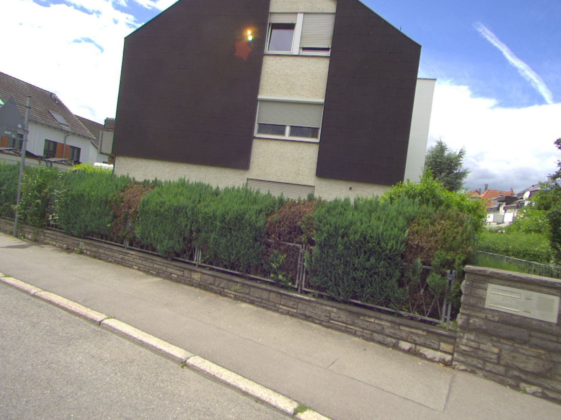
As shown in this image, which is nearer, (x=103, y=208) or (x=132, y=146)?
(x=103, y=208)

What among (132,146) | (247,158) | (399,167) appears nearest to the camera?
(399,167)

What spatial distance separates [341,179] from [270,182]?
2399 millimetres

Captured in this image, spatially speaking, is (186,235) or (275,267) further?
(186,235)

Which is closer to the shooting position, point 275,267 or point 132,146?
point 275,267

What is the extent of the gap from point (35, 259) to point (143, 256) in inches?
86.2

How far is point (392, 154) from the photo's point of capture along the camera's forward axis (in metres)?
10.8

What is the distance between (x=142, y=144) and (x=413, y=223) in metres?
10.9

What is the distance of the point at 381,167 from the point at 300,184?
2649 mm

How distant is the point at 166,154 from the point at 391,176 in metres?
7.85

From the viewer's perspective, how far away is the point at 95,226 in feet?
24.7

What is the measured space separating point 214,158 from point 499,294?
10.0m

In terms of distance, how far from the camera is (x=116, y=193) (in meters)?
7.45

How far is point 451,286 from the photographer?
13.4 ft

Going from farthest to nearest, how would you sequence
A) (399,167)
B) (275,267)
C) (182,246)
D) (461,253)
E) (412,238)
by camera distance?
(399,167), (182,246), (275,267), (412,238), (461,253)

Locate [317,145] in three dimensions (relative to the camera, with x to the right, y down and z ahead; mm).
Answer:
(1238, -2058, 11468)

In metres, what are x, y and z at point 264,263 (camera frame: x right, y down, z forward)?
(-0.24, 0.80, 5.36)

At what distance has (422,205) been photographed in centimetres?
516

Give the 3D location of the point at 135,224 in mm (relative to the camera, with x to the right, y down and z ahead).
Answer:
(-2909, 284, 6966)

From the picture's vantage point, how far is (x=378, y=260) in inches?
176

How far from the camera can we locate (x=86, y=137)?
35.7 metres

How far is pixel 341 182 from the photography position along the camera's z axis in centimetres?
1125

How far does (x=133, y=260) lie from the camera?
270 inches
